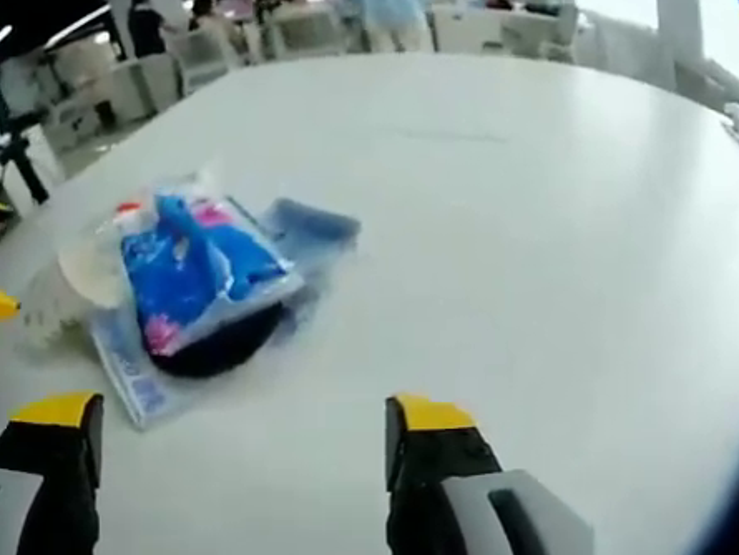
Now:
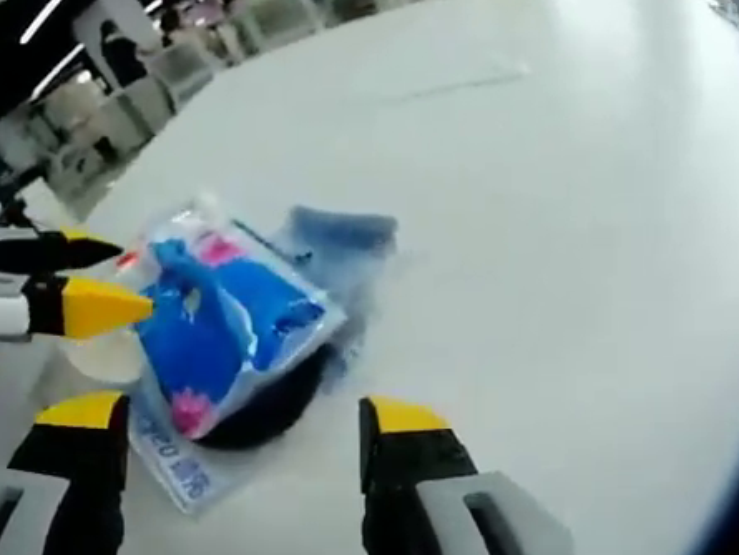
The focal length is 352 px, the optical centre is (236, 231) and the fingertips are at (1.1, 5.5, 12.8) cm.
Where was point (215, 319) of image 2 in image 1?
[199, 261]
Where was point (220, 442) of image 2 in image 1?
[178, 369]
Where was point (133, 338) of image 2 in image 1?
[122, 271]
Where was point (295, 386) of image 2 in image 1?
[251, 331]
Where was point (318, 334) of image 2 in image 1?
[280, 288]
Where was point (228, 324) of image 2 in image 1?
[210, 266]
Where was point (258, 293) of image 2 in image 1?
[237, 252]
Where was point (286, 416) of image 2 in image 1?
[238, 356]
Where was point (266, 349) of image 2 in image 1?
[239, 288]
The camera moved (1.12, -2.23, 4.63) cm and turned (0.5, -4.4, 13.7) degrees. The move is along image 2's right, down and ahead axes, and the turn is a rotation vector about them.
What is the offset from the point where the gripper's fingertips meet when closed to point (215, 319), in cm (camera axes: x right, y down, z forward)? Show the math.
In image 1: (199, 261)
Lens distortion: small
Without the rotation = (199, 261) rotated by (-0.5, 4.4, -13.7) degrees = (234, 269)
Parallax in y = 269 - 319 = -50 px
Pixels from centre = 269 - 231 = 38 px
Depth = (focal length * move down - pixels from centre * move ahead) / parallax = (352 * (-2.23) - 38 * 4.63) / (-50) = (-784.96 - 175.94) / (-50) = -960.9 / (-50) = 19.2 cm
Right of the camera = (x - centre x) * depth / focal length = (215 - 236) * 19.2 / 352 = -1.1 cm
Down from the camera = (y - centre y) * depth / focal length = (319 - 231) * 19.2 / 352 = 4.8 cm
From the fingertips = (right, down, depth) - fingertips = (-1.1, 4.8, 19.2) - (1.1, 5.5, 12.8) = (-2.2, -0.7, 6.4) cm
Between the fingers? no
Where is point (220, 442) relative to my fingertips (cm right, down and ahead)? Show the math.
In image 1: (178, 369)
Lens distortion: too large to triangulate
Estimated depth ≈ 17.5 cm
Right of the camera ≈ -0.9 cm
Down from the camera ≈ 12.1 cm
From the fingertips = (right, down, depth) - fingertips = (-0.9, 12.1, 17.5) - (1.1, 5.5, 12.8) = (-2.0, 6.6, 4.7) cm
Between the fingers? no
